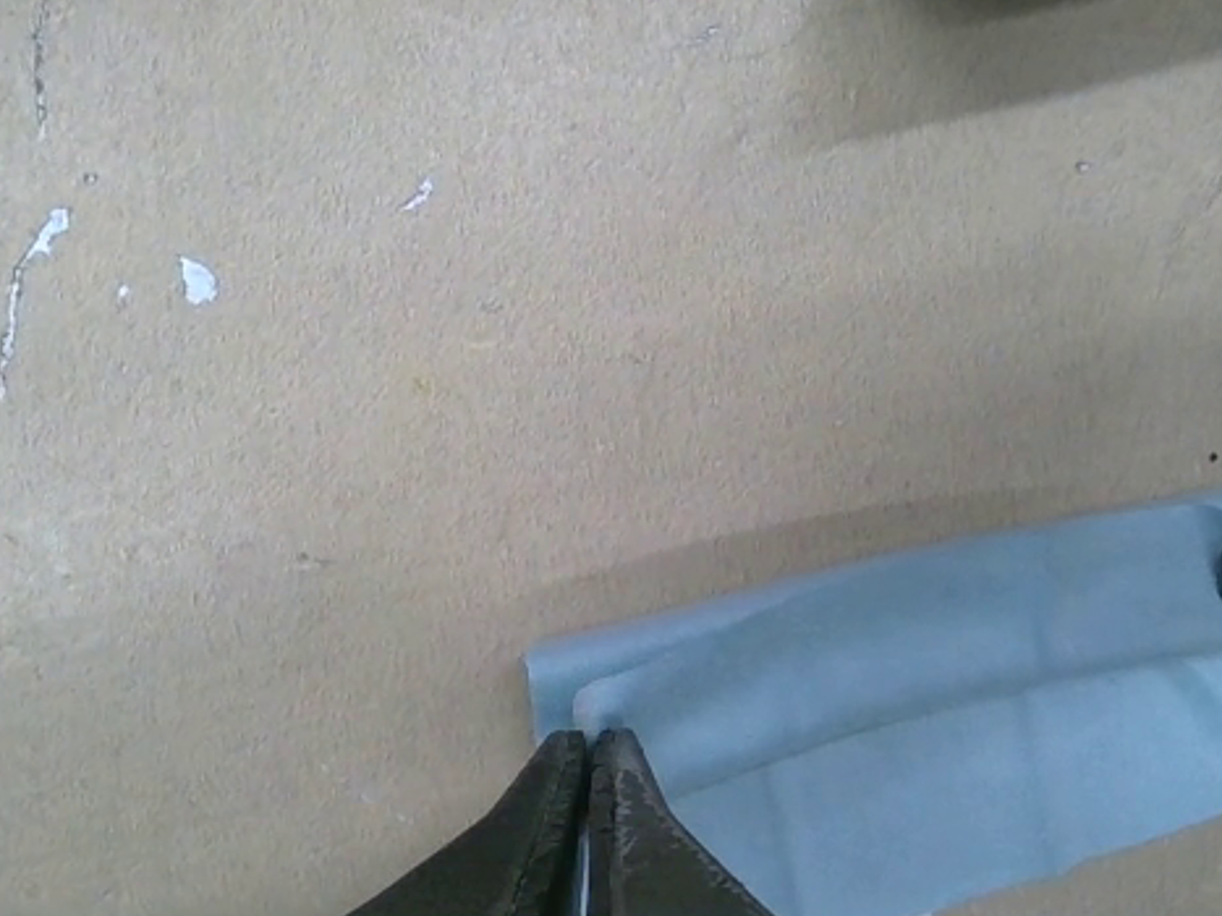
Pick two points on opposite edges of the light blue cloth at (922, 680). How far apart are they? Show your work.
Actual size ≈ 6.6 cm
Edge pixels: (892, 557), (976, 894)
Size in the image = sqrt((976 - 892)^2 + (894 - 557)^2) = 347 px
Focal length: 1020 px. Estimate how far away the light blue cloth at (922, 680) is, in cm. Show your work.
Depth = focal length * actual size / size in the image = 1020 * 6.6 / 347 = 19.4 cm
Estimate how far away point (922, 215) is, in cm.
17.7
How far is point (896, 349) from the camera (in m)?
0.179
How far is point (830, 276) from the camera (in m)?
0.175
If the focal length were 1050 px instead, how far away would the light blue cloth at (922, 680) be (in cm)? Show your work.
Depth = focal length * actual size / size in the image = 1050 * 6.6 / 347 = 20.0 cm
